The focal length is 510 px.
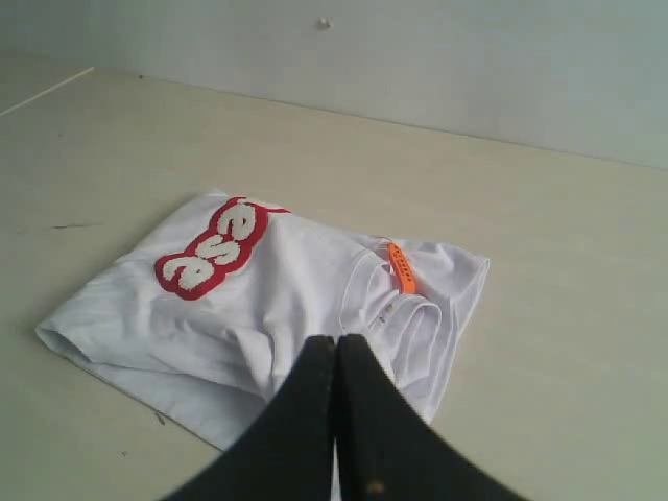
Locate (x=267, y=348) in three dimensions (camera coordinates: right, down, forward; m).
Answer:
(-0.048, 0.087, 0.381)

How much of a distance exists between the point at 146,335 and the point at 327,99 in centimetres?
45.9

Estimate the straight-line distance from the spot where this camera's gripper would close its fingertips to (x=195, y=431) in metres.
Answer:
0.295

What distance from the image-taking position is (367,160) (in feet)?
2.105

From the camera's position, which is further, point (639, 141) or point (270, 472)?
point (639, 141)

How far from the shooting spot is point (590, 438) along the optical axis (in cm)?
34.7

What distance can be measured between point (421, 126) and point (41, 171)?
50.5 cm

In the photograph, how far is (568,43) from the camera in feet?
1.751

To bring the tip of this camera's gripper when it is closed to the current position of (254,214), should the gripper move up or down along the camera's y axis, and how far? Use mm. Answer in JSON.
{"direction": "up", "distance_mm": 48}

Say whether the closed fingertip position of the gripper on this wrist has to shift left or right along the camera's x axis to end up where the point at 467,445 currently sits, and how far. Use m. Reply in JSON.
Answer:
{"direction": "right", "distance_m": 0.090}

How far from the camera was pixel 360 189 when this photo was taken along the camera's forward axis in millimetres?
594

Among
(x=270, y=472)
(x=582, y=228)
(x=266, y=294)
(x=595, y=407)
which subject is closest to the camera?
(x=270, y=472)

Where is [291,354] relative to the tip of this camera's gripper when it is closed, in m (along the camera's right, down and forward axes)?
(-0.031, 0.058, 0.260)

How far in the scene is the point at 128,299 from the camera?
0.437 m

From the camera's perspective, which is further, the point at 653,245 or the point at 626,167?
the point at 626,167

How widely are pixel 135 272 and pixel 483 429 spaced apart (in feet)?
1.032

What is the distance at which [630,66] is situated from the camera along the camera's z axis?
0.517 m

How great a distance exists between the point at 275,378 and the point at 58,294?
0.263 m

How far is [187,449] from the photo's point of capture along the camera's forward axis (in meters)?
0.365

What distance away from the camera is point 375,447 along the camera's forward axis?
7.3 centimetres

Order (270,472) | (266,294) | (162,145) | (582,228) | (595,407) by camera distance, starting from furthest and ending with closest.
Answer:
1. (162,145)
2. (582,228)
3. (266,294)
4. (595,407)
5. (270,472)

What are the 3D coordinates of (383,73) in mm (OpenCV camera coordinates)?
(67, -204, 673)

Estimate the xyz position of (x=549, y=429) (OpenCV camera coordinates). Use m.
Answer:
(0.149, 0.136, 0.355)

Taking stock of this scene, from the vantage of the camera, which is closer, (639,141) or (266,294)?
(266,294)

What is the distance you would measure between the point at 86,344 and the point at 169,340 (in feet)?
0.222

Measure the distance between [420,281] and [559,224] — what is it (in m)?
0.171

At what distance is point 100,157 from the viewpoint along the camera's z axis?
702mm
